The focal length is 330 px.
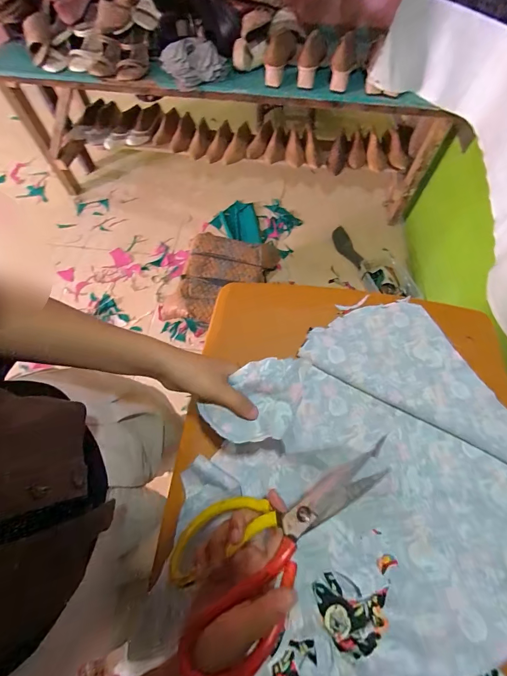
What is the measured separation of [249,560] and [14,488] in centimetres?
20.2

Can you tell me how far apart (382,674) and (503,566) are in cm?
18.4

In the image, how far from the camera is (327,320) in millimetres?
557

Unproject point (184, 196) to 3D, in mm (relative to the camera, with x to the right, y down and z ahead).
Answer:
(-337, -732, 1560)

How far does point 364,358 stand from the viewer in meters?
0.51

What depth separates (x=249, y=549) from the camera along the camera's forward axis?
347 mm

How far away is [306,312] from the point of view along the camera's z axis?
0.56m

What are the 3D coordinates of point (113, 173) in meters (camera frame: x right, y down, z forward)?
(-0.680, -0.829, 1.525)

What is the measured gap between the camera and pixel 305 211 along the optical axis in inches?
59.74

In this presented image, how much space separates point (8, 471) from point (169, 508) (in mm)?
259

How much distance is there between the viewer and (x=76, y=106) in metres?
1.45

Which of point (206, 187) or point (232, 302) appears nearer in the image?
point (232, 302)

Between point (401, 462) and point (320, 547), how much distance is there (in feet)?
0.46

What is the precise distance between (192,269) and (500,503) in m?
0.94

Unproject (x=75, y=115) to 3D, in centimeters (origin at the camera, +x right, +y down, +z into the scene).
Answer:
(-87.8, -112.3, 149.9)

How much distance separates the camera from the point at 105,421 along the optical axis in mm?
467

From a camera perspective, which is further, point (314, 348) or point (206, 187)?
point (206, 187)

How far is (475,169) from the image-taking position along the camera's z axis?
3.044 ft

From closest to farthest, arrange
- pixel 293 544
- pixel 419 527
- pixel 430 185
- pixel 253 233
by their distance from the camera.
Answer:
1. pixel 293 544
2. pixel 419 527
3. pixel 430 185
4. pixel 253 233

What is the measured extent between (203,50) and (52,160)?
829 mm

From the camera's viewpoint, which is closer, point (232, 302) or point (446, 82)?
point (232, 302)

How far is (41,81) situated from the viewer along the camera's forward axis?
0.98 metres

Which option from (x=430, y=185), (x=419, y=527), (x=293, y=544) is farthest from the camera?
(x=430, y=185)
